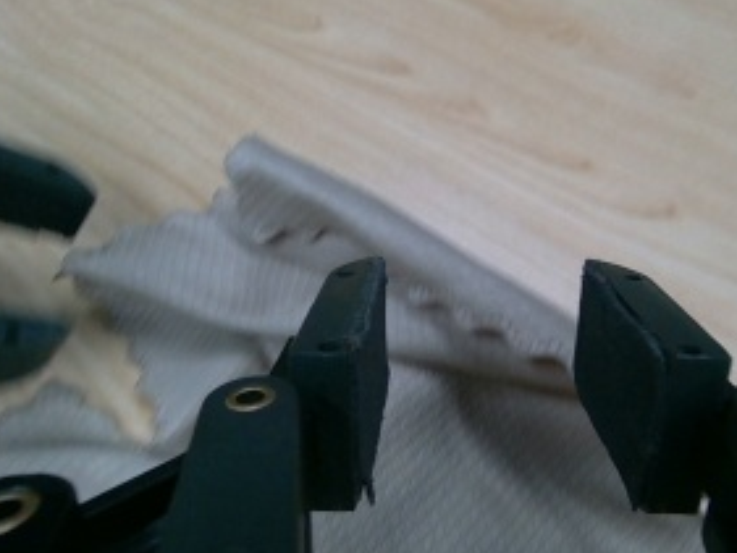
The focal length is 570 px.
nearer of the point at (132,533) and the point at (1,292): point at (132,533)
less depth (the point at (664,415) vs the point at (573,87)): point at (664,415)
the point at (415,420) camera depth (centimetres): 14.7
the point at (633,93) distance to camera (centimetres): 21.1
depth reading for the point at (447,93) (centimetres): 22.2
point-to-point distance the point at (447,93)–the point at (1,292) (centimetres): 16.8
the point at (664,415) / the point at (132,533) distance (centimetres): 6.6
